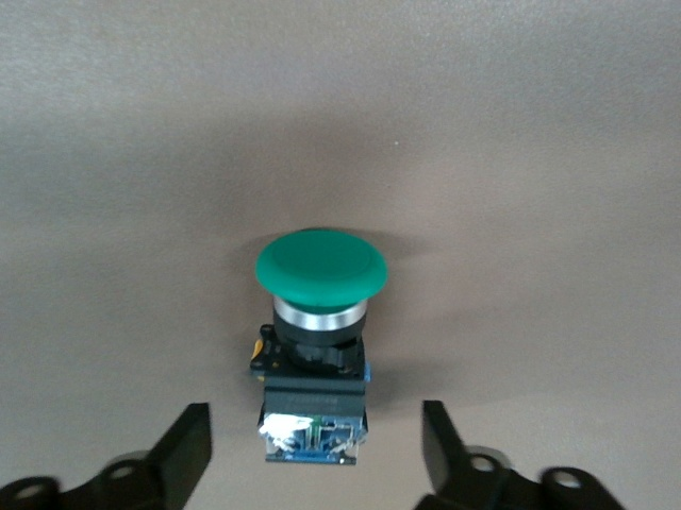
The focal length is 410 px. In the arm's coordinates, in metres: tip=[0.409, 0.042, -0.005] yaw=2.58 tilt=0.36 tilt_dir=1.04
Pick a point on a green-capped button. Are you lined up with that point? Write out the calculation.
Green-capped button: at (327, 270)
Spot straight below the gripper: (317, 415)
Offset right in the picture ≈ 0.007 m
Offset up in the picture ≈ 0.073 m
Picture right, in the arm's axes = (cos(yaw), sin(yaw)) = (cos(2.58), sin(2.58)) = (-0.846, 0.533)
Picture up, in the arm's axes = (-sin(yaw), cos(yaw)) = (-0.533, -0.846)
Move = offset right × picture right + offset up × picture up = 0.007 × (-0.846, 0.533) + 0.073 × (-0.533, -0.846) = (-0.045, -0.058) m
New position = tip + move = (0.409, 0.042) + (-0.045, -0.058) = (0.364, -0.016) m
Length of the move = √((-0.045)² + (-0.058)²) = 0.073 m
Lined up (within 0.02 m)? 0.073 ≥ 0.02, so no
